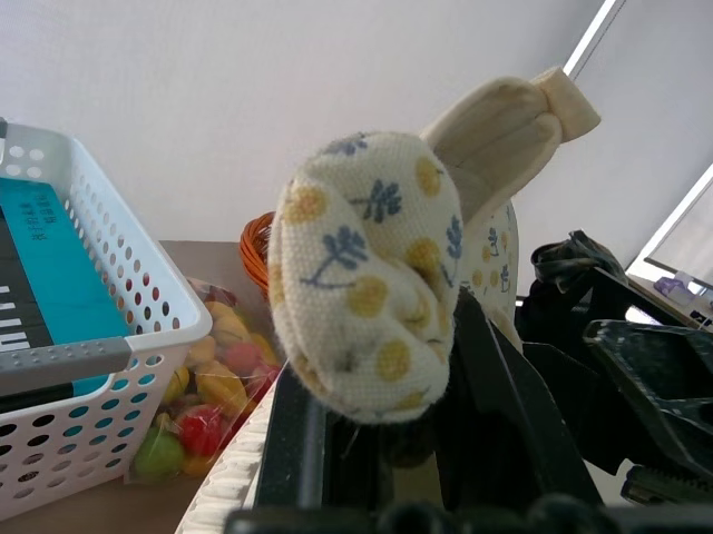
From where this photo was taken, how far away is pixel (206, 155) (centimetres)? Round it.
Approximately 69 cm.
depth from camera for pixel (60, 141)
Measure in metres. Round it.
I'd say 0.35 m.
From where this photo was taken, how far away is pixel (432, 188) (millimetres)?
Close to 61 mm.
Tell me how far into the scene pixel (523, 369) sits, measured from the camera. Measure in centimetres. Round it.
Maybe 7 cm.
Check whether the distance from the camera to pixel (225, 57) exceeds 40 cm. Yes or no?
yes
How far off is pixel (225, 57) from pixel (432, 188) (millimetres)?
My estimate is 662 mm.
